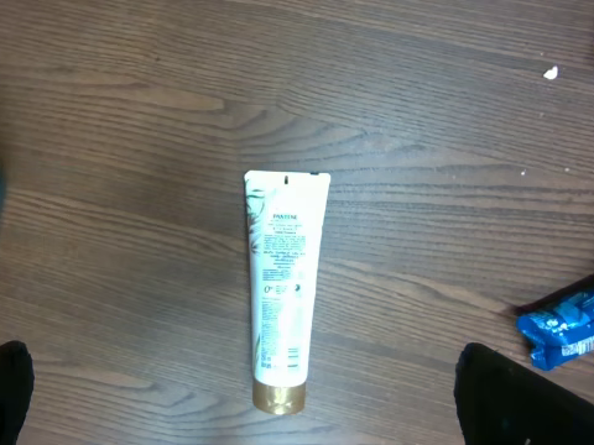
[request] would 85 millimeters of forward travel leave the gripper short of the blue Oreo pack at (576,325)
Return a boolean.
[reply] true
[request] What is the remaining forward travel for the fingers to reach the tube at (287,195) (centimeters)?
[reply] 27
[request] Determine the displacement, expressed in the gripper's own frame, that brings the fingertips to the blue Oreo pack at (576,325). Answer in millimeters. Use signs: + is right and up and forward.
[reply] 290, -157, 199
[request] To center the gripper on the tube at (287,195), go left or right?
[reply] right
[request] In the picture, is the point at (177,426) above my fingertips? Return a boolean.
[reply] false
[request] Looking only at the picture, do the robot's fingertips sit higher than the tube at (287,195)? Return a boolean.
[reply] false
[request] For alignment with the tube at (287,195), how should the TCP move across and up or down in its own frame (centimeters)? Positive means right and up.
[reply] 4, -7
